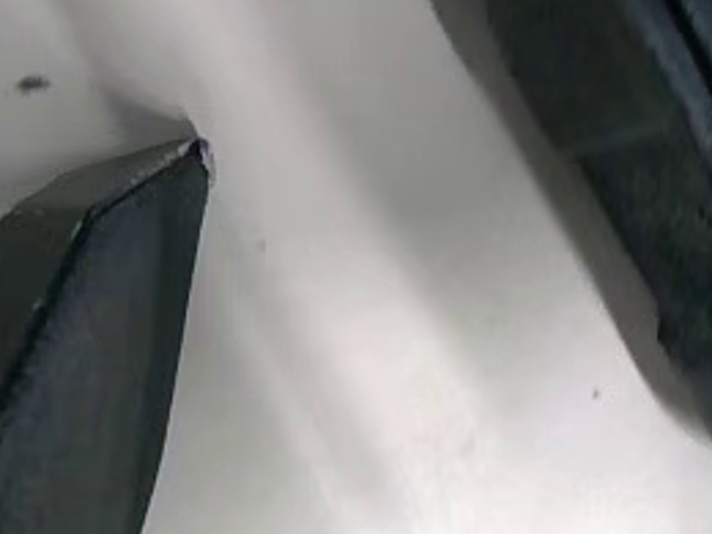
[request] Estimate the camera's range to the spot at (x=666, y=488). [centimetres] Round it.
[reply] 12
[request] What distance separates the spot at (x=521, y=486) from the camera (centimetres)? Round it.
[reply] 12
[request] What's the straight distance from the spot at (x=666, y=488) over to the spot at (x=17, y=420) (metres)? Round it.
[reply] 0.08
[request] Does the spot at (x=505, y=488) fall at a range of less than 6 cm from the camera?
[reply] No
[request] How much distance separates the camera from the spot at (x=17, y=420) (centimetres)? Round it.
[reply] 7
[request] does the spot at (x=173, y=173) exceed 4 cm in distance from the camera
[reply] Yes
